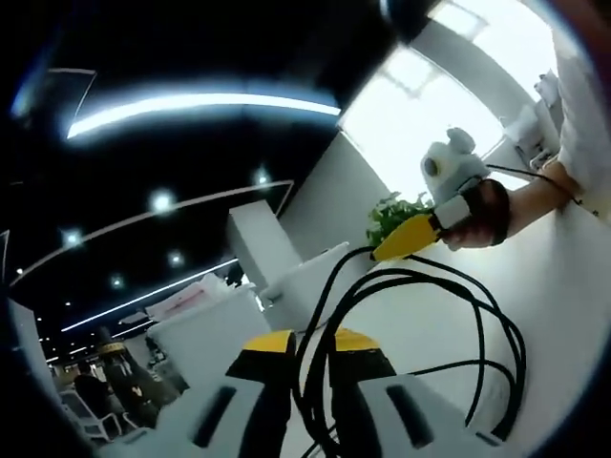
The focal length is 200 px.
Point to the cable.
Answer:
(481, 333)

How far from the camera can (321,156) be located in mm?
3263

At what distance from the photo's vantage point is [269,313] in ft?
2.803

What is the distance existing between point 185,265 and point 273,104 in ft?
12.953

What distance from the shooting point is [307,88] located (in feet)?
6.914

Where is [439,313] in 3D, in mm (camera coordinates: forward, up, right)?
(255, -129, 202)

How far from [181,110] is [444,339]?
7.979 feet

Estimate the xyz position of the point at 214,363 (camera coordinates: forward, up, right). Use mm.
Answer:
(473, -405, -304)

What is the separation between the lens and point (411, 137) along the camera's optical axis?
2.074 metres

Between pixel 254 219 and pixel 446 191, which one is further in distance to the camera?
pixel 254 219

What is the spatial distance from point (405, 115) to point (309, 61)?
4.407 ft

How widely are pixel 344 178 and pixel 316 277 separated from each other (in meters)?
2.567

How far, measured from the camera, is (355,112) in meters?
2.516

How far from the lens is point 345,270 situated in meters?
0.839

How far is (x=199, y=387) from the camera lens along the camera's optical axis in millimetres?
408

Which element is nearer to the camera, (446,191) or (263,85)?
(446,191)

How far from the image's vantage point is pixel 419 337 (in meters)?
0.234

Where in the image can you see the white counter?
(563, 277)

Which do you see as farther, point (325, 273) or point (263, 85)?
point (263, 85)
